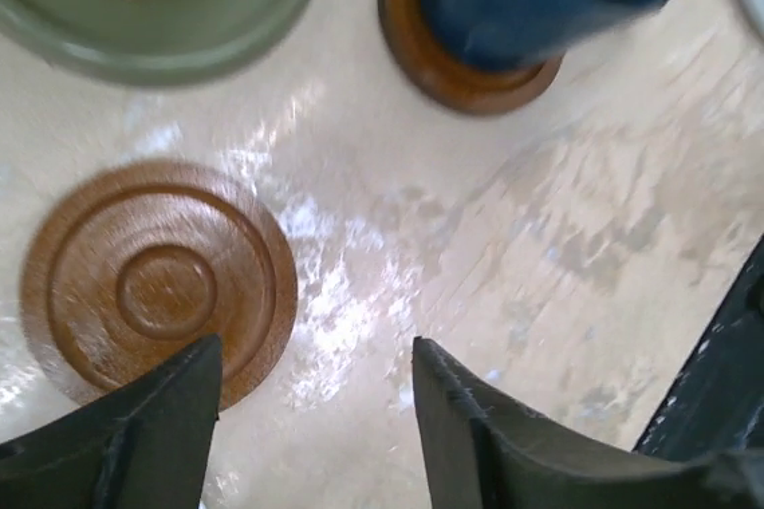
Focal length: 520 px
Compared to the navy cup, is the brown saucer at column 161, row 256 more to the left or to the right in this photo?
left
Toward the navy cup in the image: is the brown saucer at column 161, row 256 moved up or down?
up
